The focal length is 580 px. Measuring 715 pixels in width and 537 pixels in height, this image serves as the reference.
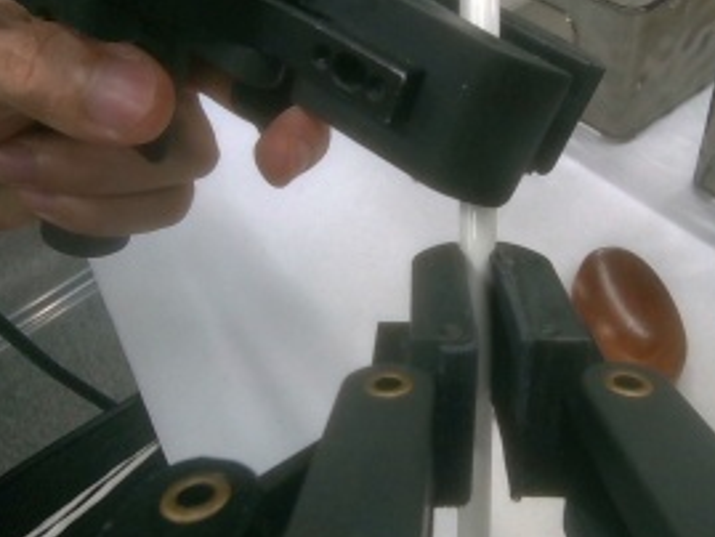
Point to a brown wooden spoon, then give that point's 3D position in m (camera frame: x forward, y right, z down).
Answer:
(628,312), at (0.209, 0.103, 0.017)

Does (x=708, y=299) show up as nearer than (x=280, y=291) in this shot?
Yes

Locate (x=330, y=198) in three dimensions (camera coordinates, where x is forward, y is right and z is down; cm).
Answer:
(32.1, -1.4, -3.9)

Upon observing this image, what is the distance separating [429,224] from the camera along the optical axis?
290 mm

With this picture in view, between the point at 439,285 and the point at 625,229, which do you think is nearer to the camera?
the point at 439,285

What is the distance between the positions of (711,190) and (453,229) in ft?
0.401

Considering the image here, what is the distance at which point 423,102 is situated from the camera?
0.084 meters

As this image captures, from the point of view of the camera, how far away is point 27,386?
1190 mm

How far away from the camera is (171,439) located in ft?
0.842

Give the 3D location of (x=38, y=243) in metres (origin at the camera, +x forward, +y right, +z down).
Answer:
(1.444, -0.741, -0.061)

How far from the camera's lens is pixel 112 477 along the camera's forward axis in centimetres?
33.1

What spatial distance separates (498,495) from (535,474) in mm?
143

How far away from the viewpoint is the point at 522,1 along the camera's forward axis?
29.3 centimetres

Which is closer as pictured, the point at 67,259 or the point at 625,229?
the point at 625,229

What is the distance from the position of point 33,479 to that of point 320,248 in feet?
0.849

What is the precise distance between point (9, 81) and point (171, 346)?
17.5 cm

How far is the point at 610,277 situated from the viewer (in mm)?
221

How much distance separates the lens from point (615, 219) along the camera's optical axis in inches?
10.28
